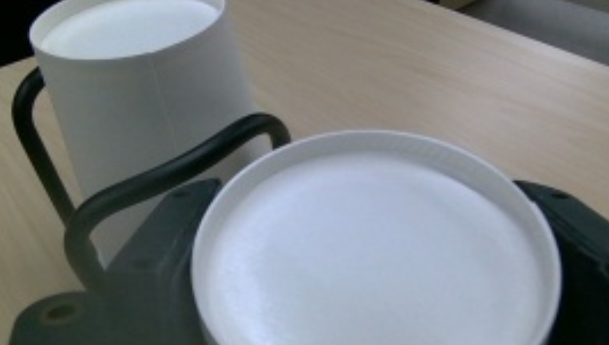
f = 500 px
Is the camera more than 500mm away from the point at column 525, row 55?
no

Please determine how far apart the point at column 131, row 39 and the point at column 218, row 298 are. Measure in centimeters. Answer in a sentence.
As the crow flies, the point at column 131, row 39 to the point at column 218, row 298 is 8cm.

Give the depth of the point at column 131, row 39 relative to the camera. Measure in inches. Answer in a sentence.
In camera coordinates, the point at column 131, row 39 has a depth of 5in.

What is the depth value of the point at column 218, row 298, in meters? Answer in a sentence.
Along the camera's viewing axis, the point at column 218, row 298 is 0.07m out.

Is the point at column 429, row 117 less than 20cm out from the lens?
no

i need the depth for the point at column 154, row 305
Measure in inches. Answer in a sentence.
Relative to the camera, the point at column 154, row 305 sits at a depth of 3in.

